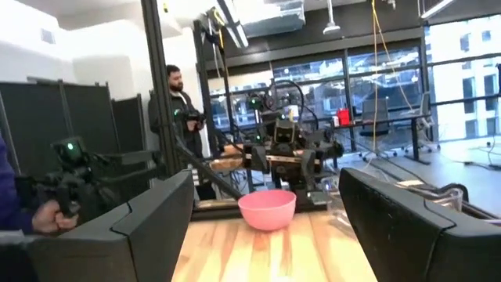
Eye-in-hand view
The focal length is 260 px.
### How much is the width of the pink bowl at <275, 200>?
5.2 inches.

